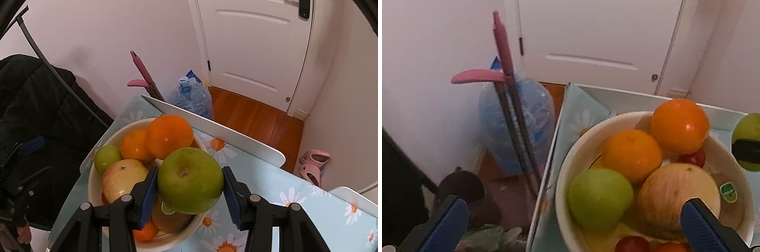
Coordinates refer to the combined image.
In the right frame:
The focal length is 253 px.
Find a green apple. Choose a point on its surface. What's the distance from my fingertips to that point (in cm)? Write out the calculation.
Where the fingertips would meet: pixel (574, 192), depth ≈ 13.1 cm
Green apple: pixel (600, 199), depth ≈ 18.7 cm
Forward = object depth - fingertip depth = 18.7 - 13.1 = 5.6 cm
Right of the fingertips ≈ 2.0 cm
Down from the fingertips ≈ 2.1 cm
Total distance = √(forward² + right² + down²) = √(5.6² + 2.0² + 2.1²) = 6.3 cm
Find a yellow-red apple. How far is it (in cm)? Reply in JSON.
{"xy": [676, 195], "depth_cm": 16.7}
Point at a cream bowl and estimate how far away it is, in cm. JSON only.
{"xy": [574, 162], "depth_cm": 23.3}
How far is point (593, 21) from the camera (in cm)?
110.3
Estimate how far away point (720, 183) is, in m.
0.209
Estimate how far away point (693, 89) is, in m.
1.257
